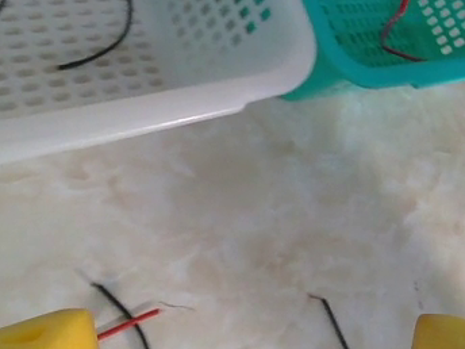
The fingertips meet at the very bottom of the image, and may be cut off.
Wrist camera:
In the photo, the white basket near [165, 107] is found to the left of the gripper.
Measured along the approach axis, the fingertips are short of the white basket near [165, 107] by 151 millimeters.
